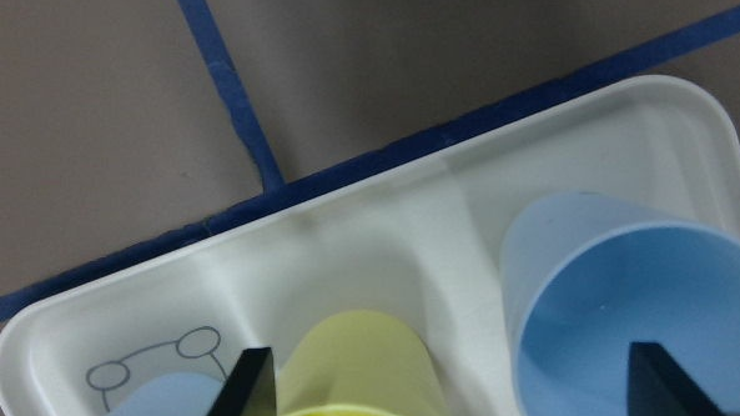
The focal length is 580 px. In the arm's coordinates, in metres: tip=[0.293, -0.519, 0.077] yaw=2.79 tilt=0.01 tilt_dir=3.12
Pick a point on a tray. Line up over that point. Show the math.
Tray: at (403, 241)
Spot straight below the gripper: (433, 272)
Error right in the picture ≈ -0.012 m
Error up in the picture ≈ 0.013 m
Picture right, in the arm's axes = (cos(yaw), sin(yaw)) = (cos(2.79), sin(2.79)) = (-0.939, 0.344)
Picture up, in the arm's axes = (-sin(yaw), cos(yaw)) = (-0.344, -0.939)
Move = error right · picture right + error up · picture up = -0.012 · (-0.939, 0.344) + 0.013 · (-0.344, -0.939) = (0.007, -0.016) m
Goal = tip + move = (0.293, -0.519) + (0.007, -0.016) = (0.300, -0.535) m
Length of the move = √(0.007² + (-0.016)²) = 0.017 m
Lined up before moving (within 0.02 m)? 0.017 < 0.02, so yes
